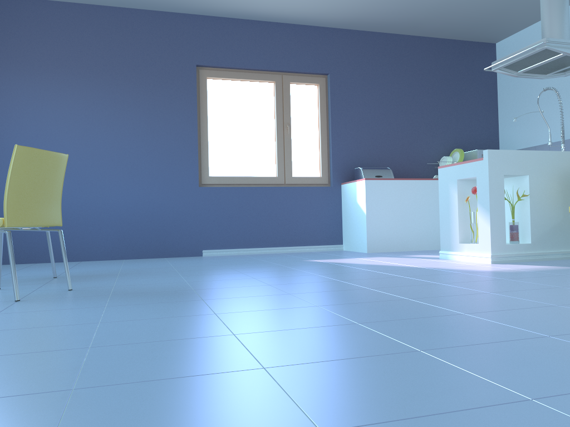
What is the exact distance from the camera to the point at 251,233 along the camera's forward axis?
17.1ft

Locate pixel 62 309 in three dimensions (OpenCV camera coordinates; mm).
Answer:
(-871, 377, 1929)

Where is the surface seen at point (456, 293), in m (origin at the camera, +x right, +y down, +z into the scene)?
(0.73, 0.34, 2.11)

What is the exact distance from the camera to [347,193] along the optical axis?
5367 millimetres

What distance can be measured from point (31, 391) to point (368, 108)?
5.13 m

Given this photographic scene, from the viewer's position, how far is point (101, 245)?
477cm

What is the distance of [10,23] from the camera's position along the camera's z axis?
4.60m

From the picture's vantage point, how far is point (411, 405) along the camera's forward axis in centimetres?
84

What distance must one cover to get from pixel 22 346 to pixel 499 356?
122cm

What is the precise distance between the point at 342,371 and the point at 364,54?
5.14 meters

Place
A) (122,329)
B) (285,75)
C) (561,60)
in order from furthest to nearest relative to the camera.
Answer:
(285,75), (561,60), (122,329)

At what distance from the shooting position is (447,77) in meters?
5.95

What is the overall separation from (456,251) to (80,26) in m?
4.03

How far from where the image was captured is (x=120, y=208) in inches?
190

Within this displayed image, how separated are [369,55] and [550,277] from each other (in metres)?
3.77

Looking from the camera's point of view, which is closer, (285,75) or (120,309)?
(120,309)

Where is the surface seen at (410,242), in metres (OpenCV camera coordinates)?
(1.29, 0.29, 5.07)

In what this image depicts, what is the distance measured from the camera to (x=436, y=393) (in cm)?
90

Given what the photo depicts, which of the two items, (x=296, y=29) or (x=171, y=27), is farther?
(x=296, y=29)

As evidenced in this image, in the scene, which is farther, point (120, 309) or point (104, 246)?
point (104, 246)

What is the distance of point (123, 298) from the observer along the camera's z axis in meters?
2.19

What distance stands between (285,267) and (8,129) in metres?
2.99

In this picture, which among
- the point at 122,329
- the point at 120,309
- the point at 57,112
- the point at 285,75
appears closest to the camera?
the point at 122,329
